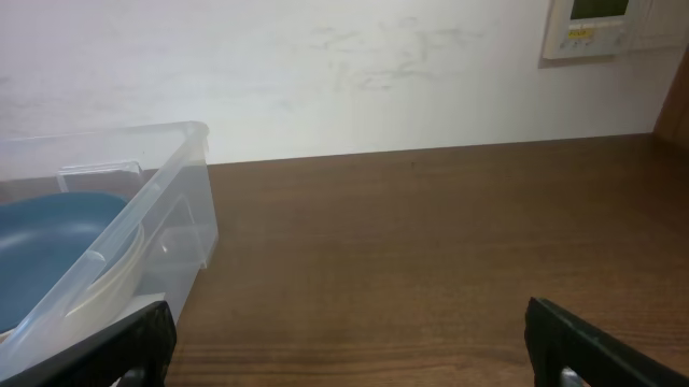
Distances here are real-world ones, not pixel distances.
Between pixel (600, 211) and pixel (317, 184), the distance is 37.0 cm.
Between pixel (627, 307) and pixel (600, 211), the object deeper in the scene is pixel (600, 211).
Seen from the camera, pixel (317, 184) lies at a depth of 53.4 cm.
